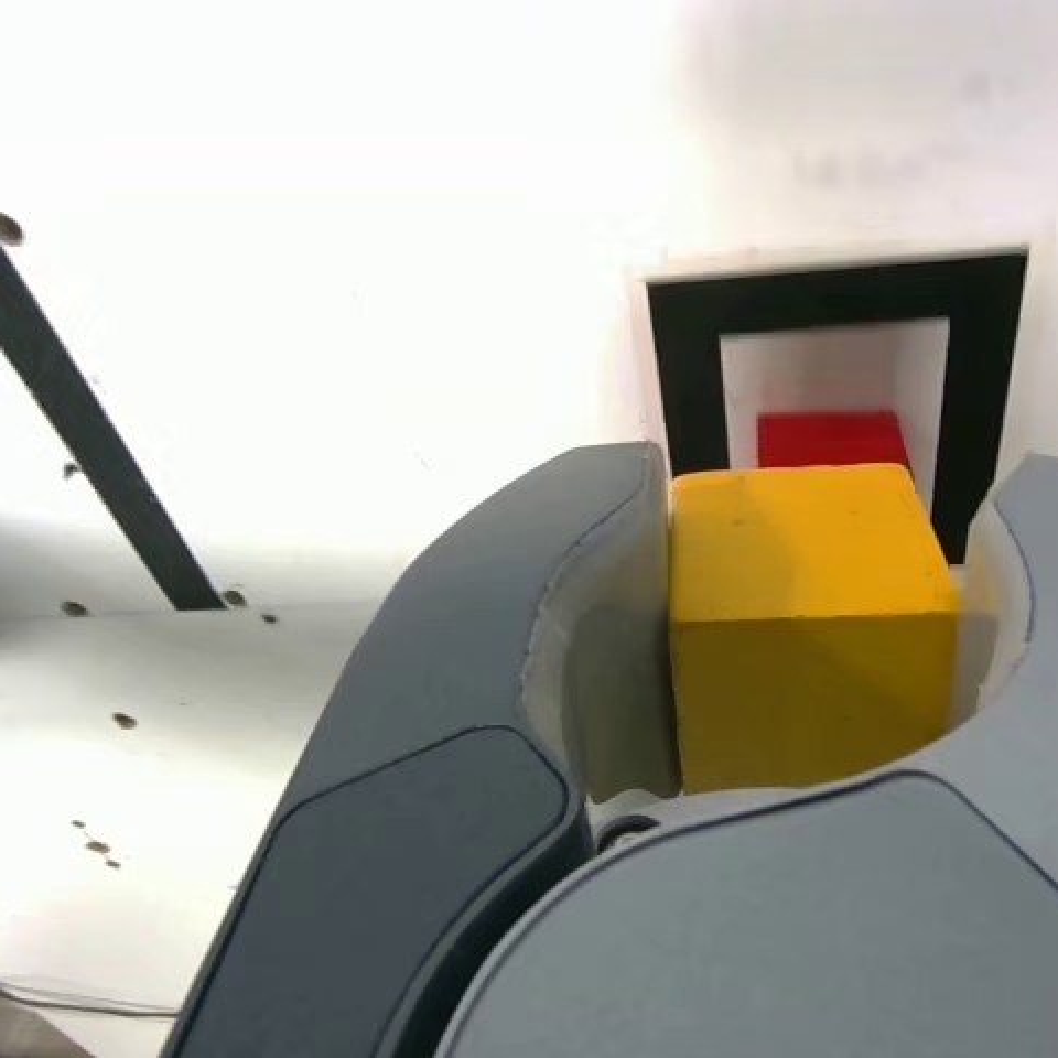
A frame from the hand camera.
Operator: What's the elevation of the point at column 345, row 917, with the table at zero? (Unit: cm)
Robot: about 18.6 centimetres
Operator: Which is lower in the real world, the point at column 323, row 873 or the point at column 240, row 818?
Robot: the point at column 240, row 818
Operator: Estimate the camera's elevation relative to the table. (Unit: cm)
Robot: about 21.6 centimetres
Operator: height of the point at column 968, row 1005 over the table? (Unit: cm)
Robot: about 19.4 centimetres
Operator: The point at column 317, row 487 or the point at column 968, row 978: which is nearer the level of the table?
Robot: the point at column 317, row 487
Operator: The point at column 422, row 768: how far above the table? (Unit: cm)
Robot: about 17.4 centimetres
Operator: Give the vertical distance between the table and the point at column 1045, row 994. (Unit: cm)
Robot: about 19.3 centimetres
